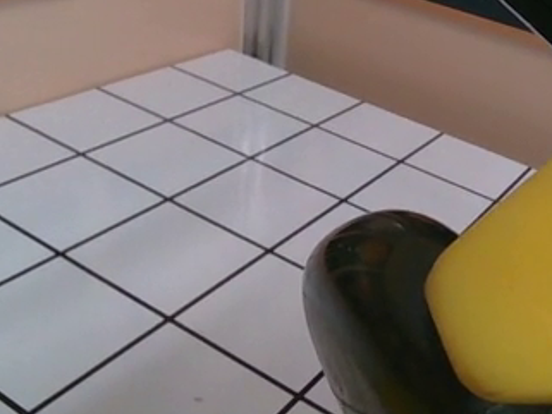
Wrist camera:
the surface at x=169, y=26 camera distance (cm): 77
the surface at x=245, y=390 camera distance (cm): 39
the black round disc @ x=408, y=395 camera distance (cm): 7
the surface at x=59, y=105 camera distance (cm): 67
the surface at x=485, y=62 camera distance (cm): 72
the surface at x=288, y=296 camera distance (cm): 46
